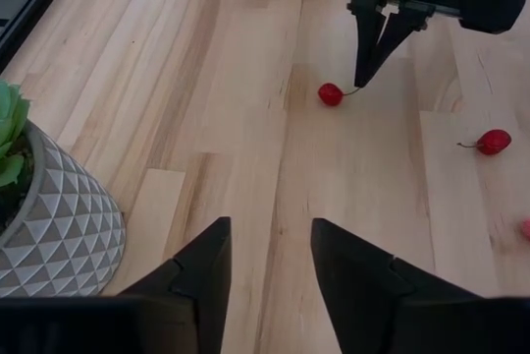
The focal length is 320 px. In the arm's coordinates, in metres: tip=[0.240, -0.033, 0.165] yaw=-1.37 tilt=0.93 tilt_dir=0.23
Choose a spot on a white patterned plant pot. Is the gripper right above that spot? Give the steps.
White patterned plant pot: pixel (54, 256)
Going straight down, the gripper lands at: (266, 321)
Error right in the picture ≈ -0.137 m
Error up in the picture ≈ 0.027 m
Picture right, in the arm's axes = (cos(yaw), sin(yaw)) = (cos(-1.37), sin(-1.37)) = (0.199, -0.980)
Picture up, in the arm's axes = (-sin(yaw), cos(yaw)) = (0.980, 0.199)
Move = error right · picture right + error up · picture up = -0.137 · (0.199, -0.980) + 0.027 · (0.980, 0.199) = (-0.001, 0.140) m
Goal = tip + move = (0.240, -0.033) + (-0.001, 0.140) = (0.239, 0.107) m
Distance to move = √((-0.001)² + 0.140²) = 0.140 m
Lined up (within 0.02 m)? 0.140 ≥ 0.02, so no
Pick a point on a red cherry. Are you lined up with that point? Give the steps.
Red cherry: pixel (331, 93)
Going straight down, the gripper lands at: (266, 321)
Error right in the picture ≈ 0.077 m
Error up in the picture ≈ 0.215 m
Picture right, in the arm's axes = (cos(yaw), sin(yaw)) = (cos(-1.37), sin(-1.37)) = (0.199, -0.980)
Picture up, in the arm's axes = (-sin(yaw), cos(yaw)) = (0.980, 0.199)
Move = error right · picture right + error up · picture up = 0.077 · (0.199, -0.980) + 0.215 · (0.980, 0.199) = (0.226, -0.033) m
Goal = tip + move = (0.240, -0.033) + (0.226, -0.033) = (0.466, -0.066) m
Distance to move = √(0.226² + (-0.033)²) = 0.228 m
Lined up (within 0.02 m)? 0.228 ≥ 0.02, so no
